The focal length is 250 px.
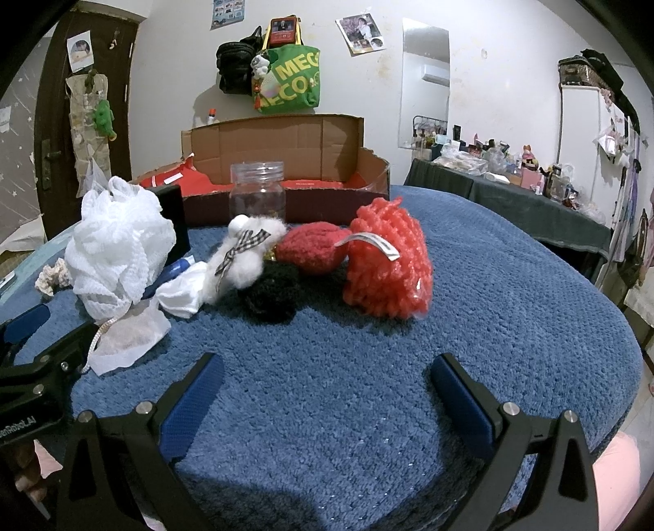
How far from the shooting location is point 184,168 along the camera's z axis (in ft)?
1.325

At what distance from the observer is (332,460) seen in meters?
0.071

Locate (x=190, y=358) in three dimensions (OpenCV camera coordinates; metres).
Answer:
(-0.067, 0.036, 0.106)

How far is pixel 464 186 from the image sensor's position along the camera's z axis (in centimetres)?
73.1

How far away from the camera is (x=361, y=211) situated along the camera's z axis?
14.8 cm

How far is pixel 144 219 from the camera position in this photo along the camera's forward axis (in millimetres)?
114

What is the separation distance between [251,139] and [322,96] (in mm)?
961

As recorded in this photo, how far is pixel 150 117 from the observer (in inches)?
40.05

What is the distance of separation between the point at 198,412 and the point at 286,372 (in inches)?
1.68

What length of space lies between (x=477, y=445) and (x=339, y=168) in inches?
18.94

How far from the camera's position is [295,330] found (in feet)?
0.419

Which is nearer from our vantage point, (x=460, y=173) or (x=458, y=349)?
(x=458, y=349)

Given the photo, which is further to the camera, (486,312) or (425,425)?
(486,312)

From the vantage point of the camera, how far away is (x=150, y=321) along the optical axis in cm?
11.5

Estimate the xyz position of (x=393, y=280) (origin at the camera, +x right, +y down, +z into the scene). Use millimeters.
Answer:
(31, -2, 113)

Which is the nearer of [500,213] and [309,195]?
[309,195]

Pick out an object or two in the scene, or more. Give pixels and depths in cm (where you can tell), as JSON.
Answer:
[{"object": "box", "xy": [286, 163]}, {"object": "red pouf", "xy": [388, 270], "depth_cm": 11.3}]

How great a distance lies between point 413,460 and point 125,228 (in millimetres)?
173
